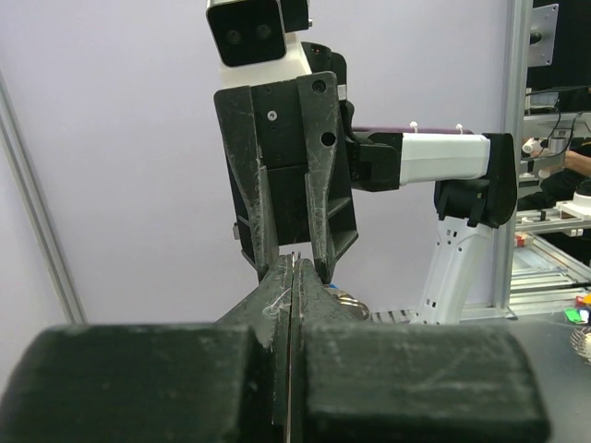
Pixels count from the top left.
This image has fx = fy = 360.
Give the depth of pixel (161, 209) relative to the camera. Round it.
About 80 cm.
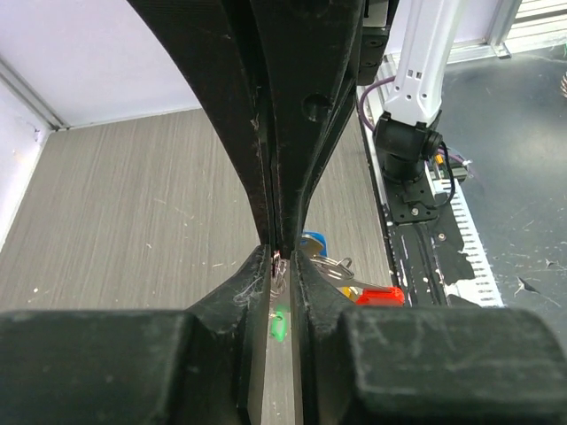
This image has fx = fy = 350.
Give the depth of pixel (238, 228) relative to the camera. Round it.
About 59 cm.
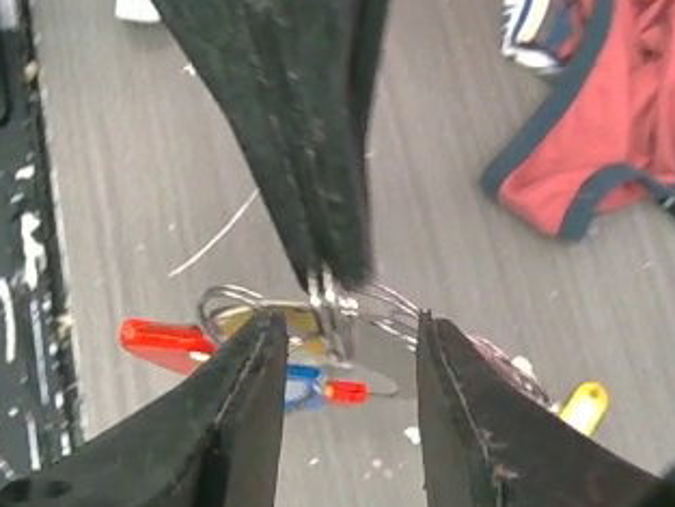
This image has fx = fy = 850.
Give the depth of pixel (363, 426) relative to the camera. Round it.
About 52 cm.
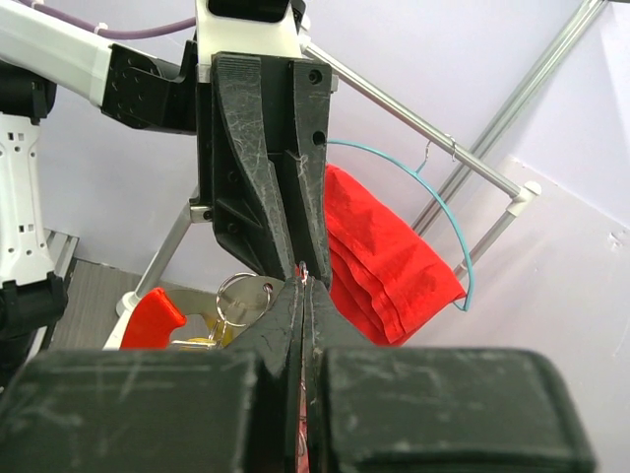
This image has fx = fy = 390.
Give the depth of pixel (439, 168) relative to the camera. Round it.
About 93 cm.
